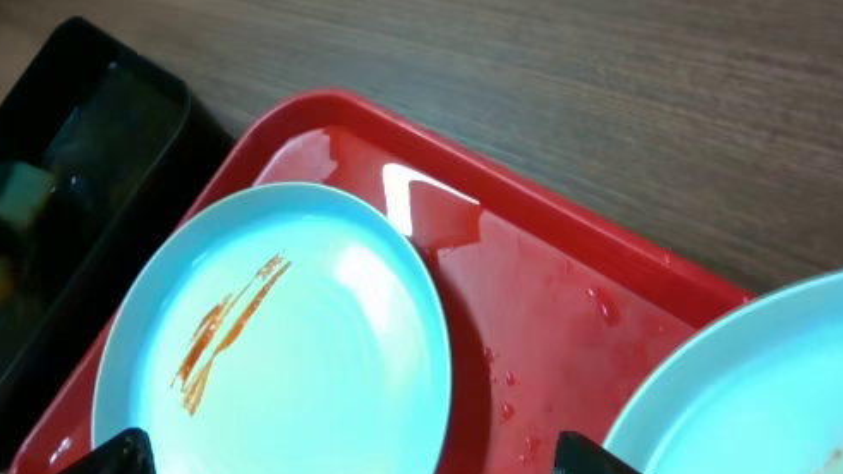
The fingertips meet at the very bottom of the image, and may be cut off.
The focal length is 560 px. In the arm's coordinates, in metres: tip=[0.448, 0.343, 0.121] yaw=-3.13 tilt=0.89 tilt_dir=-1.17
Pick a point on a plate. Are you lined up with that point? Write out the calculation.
Plate: pixel (275, 368)
Where the gripper would land if lowered vertically: (501, 466)
Error right in the image ≈ -0.098 m
Error up in the image ≈ 0.042 m
Image right, in the arm's axes = (cos(yaw), sin(yaw)) = (cos(-3.13), sin(-3.13)) = (-1.000, -0.012)
Image up, in the arm's axes = (-sin(yaw), cos(yaw)) = (0.012, -1.000)
Move = error right · image right + error up · image up = -0.098 · (-1.000, -0.012) + 0.042 · (0.012, -1.000) = (0.099, -0.041) m
Target = tip + move = (0.448, 0.343) + (0.099, -0.041) = (0.547, 0.302) m
Length of the move = √(0.099² + (-0.041)²) = 0.107 m
Lined up (within 0.02 m)? 0.107 ≥ 0.02, so no
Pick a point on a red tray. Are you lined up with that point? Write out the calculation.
Red tray: pixel (572, 303)
Where the gripper would land if lowered vertically: (501, 466)
Error right in the image ≈ 0.032 m
Error up in the image ≈ 0.058 m
Image right, in the arm's axes = (cos(yaw), sin(yaw)) = (cos(-3.13), sin(-3.13)) = (-1.000, -0.012)
Image up, in the arm's axes = (-sin(yaw), cos(yaw)) = (0.012, -1.000)
Move = error right · image right + error up · image up = 0.032 · (-1.000, -0.012) + 0.058 · (0.012, -1.000) = (-0.031, -0.058) m
Target = tip + move = (0.448, 0.343) + (-0.031, -0.058) = (0.417, 0.285) m
Length of the move = √((-0.031)² + (-0.058)²) = 0.066 m
Lined up (within 0.02 m)? 0.066 ≥ 0.02, so no
